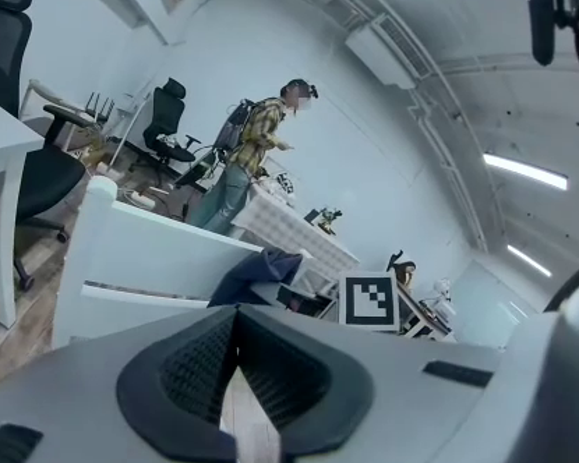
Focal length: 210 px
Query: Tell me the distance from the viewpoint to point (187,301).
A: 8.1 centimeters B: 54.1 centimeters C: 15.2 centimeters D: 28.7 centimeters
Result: D
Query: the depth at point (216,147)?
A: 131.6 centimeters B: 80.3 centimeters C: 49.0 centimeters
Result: A
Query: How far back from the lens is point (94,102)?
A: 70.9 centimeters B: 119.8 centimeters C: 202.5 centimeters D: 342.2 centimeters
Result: B
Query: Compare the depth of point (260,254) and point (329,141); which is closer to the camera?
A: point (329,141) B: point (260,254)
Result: B
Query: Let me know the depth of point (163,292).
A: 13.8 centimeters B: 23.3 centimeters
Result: B
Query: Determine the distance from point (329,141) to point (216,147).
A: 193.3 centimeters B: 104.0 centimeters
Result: A
